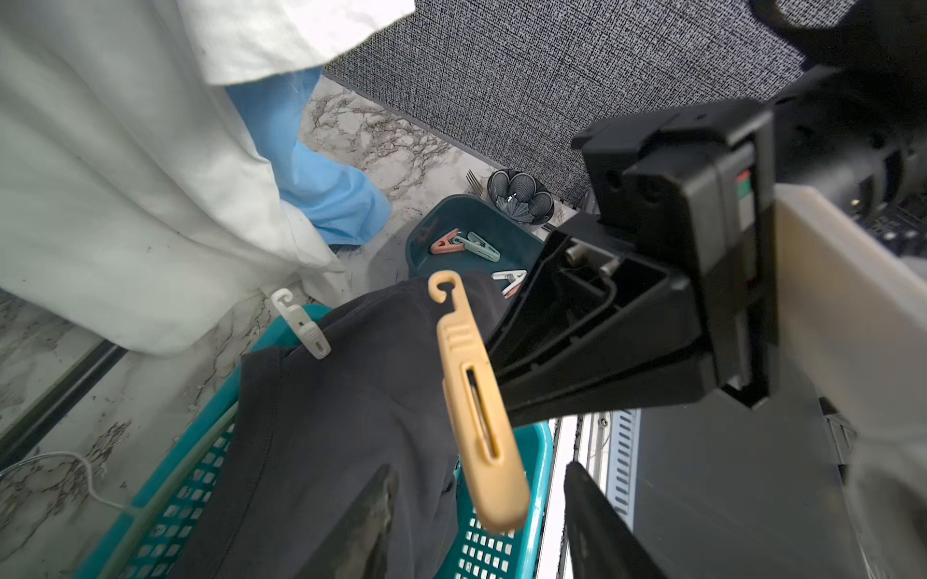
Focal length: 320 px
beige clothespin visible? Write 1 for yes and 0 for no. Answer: 1
